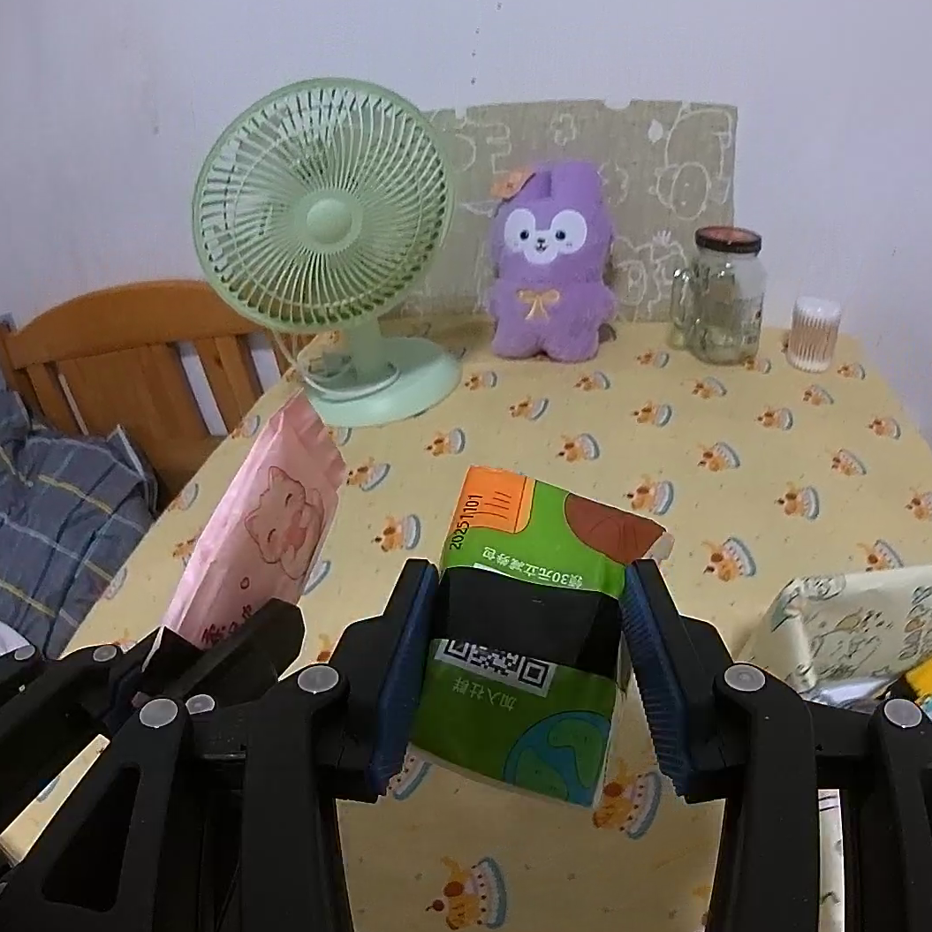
**If the photo is revealed on screen with an upward wipe, which of the green tissue pack or the purple plush rabbit shows up first?**
the green tissue pack

**Picture this frame reflected across its horizontal center line. On which side of the green tissue pack, left or right, does the green desk fan land?**
left

**Which side of the green tissue pack, left or right as the camera sees it, would you poke so that it slides closer to the green desk fan?**
right

**Pulled directly away from the camera, would the purple plush rabbit lead the way ahead of the green tissue pack?**
yes

**Sorting the green tissue pack and the green desk fan by pixel row counted from the top, largest first, which ends up first in the list: the green tissue pack or the green desk fan?**
the green tissue pack

**A gripper starting at the camera moves straight at a fixed speed. Which of the green desk fan or the green tissue pack takes more time to reach?**
the green desk fan

